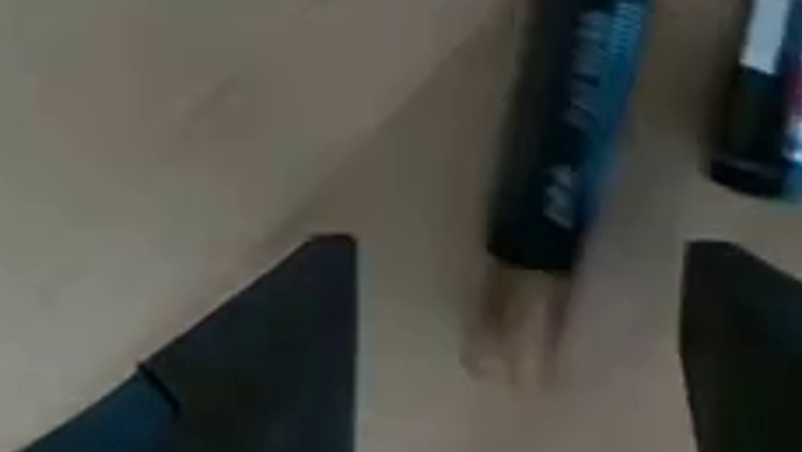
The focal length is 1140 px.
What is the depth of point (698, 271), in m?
0.10
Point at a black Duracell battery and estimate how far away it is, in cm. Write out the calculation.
Position in the image: (572, 75)
Endpoints: (500, 150), (607, 172)
Apparent size = √((607 − 500)² + (172 − 150)²) = 109 px
Actual size ≈ 1.0 cm
Depth = focal length × actual size / apparent size = 1140 × 1.0 / 109 = 10.5 cm
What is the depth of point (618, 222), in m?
0.11
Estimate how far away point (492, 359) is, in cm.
11.7
